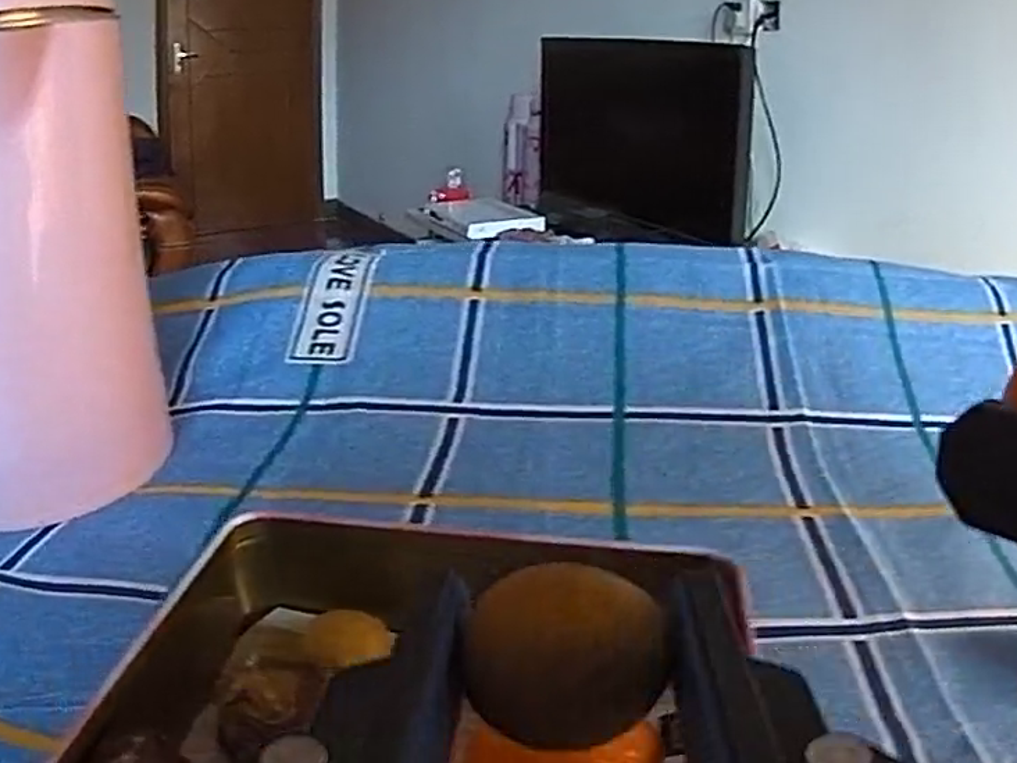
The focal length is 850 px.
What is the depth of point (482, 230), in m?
2.17
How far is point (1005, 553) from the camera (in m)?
0.31
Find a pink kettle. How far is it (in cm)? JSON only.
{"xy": [0, 174], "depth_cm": 25.8}
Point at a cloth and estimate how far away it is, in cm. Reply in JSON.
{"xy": [756, 406], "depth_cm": 41.4}
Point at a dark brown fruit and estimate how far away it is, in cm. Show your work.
Position in the image: (563, 658)
Edge pixels: (463, 655), (666, 655)
Size in pixels = 666 − 463 = 203 px
Physical size ≈ 2.6 cm
Depth = focal length × physical size / size in pixels = 850 × 2.6 / 203 = 10.9 cm
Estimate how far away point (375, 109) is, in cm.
371.7
